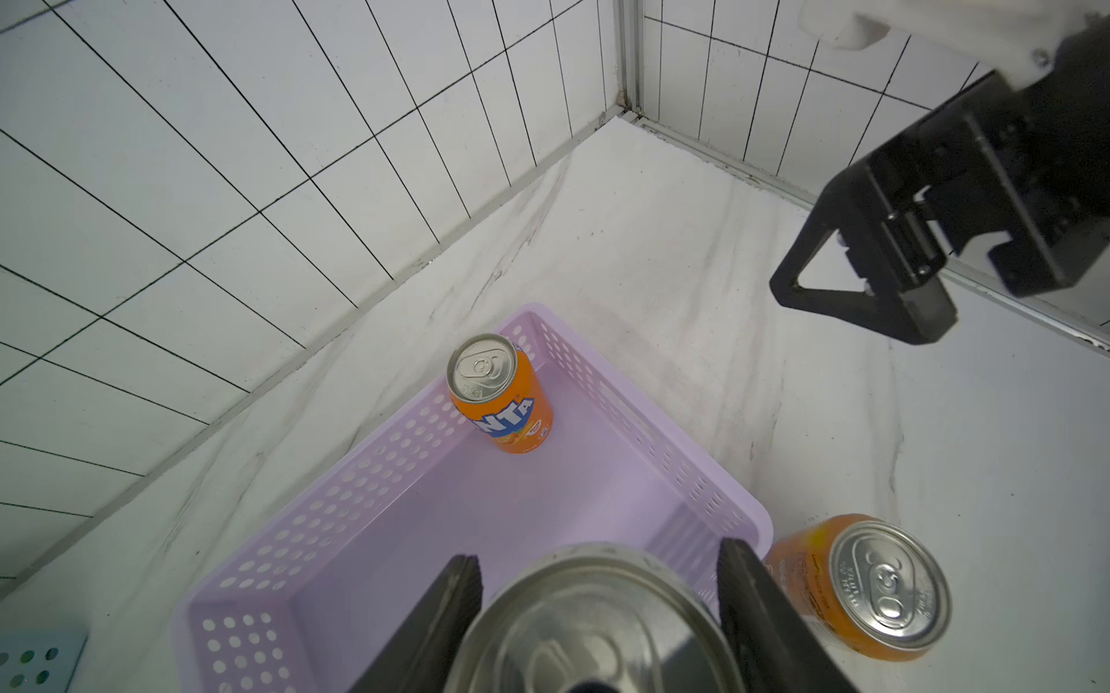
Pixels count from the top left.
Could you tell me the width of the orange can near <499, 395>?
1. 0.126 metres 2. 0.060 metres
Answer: 2
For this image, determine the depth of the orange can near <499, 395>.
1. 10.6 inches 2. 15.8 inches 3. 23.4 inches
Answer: 1
